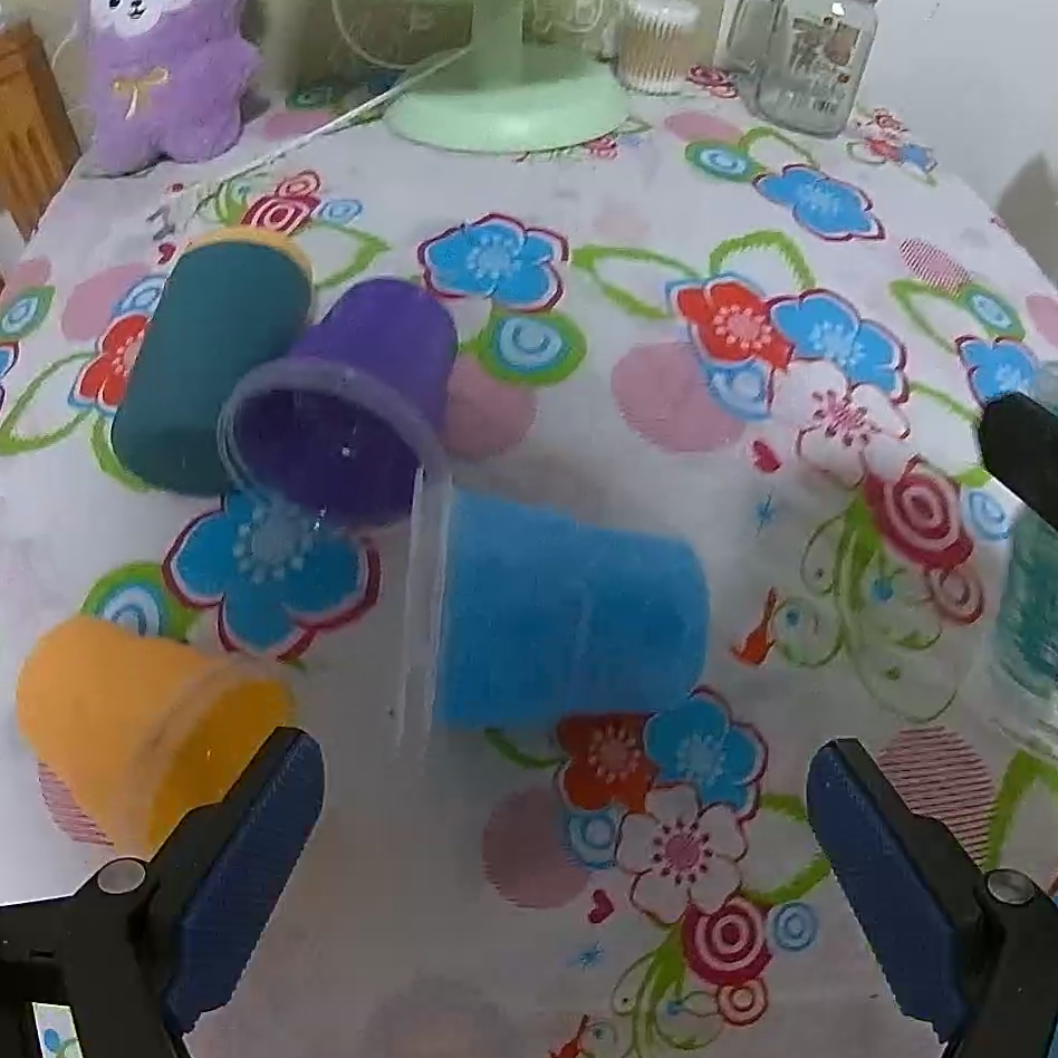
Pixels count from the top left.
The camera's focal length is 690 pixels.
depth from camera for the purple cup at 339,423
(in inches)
8.6 in
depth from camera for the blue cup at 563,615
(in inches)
6.7 in
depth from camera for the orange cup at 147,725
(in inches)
5.4 in
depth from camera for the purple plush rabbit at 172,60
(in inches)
12.5 in
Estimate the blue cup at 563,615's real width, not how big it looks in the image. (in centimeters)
5.2 cm
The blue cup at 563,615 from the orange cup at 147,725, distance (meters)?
0.107 m
